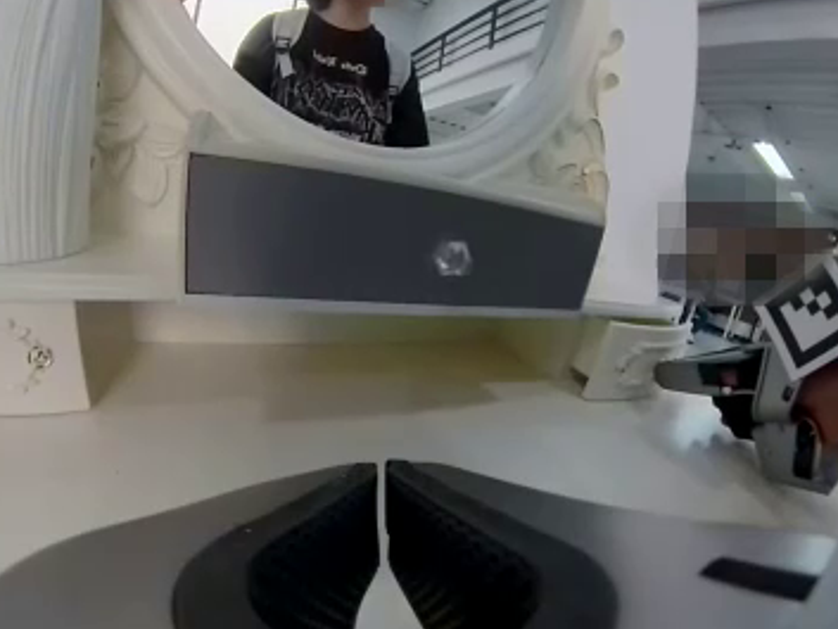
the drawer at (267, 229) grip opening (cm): 5.6
